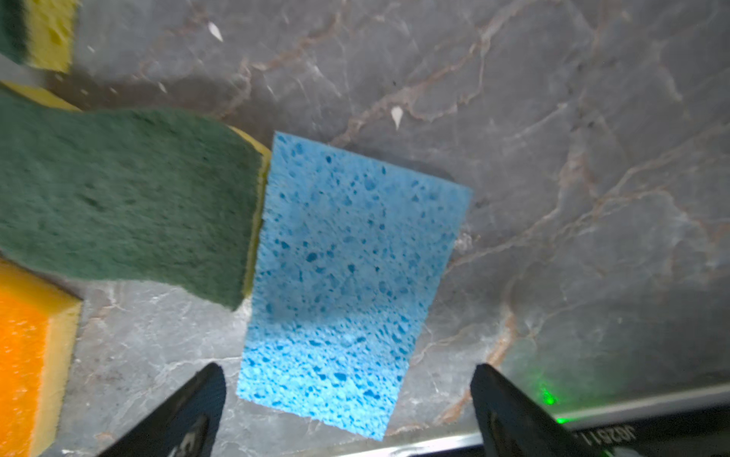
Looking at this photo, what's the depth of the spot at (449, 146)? about 105mm
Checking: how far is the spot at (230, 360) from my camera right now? about 143mm
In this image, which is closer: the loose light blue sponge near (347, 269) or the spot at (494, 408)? the spot at (494, 408)
